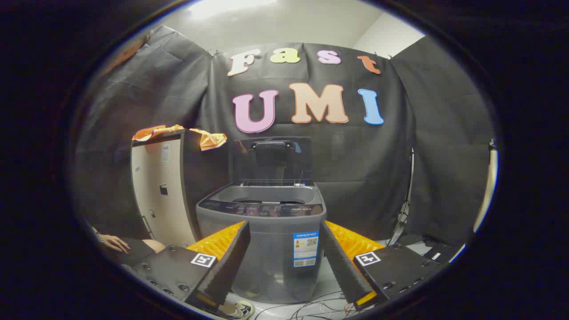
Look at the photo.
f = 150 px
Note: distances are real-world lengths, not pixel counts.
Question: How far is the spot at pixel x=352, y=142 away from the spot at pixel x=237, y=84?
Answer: 86 cm

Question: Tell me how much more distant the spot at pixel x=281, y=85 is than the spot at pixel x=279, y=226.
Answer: 44 cm

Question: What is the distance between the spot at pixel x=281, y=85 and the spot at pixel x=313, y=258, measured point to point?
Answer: 96 cm

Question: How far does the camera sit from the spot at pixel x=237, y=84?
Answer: 80 cm

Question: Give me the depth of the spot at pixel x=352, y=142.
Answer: 76 cm

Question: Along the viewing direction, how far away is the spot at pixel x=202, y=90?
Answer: 76 cm

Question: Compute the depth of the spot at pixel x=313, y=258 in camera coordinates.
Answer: 32 cm

